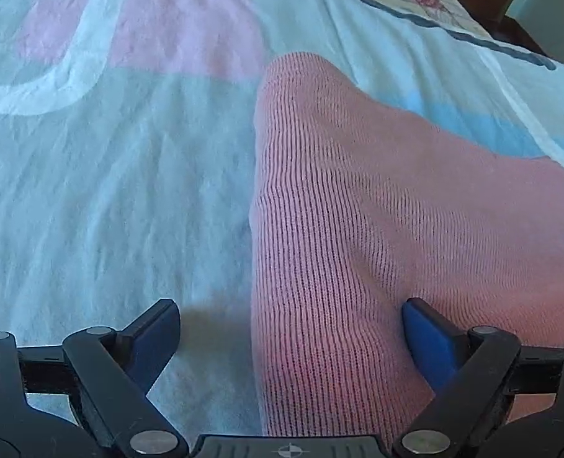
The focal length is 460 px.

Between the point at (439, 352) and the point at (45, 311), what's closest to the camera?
point at (439, 352)
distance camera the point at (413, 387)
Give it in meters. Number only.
0.130
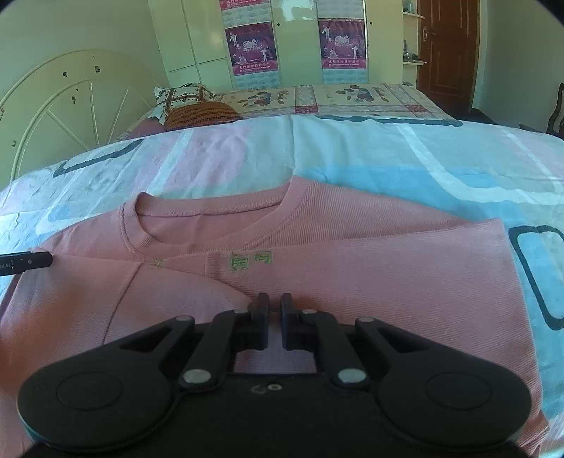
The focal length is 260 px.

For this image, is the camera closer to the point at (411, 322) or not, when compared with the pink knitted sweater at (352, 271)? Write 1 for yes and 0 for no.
1
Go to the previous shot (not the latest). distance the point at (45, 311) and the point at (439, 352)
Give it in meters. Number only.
0.127
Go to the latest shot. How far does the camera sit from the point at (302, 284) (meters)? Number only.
0.170
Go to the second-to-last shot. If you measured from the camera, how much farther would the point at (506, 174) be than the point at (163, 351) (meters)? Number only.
0.083
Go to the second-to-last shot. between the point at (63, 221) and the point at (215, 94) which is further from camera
point at (215, 94)
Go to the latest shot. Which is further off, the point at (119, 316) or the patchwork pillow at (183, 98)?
patchwork pillow at (183, 98)
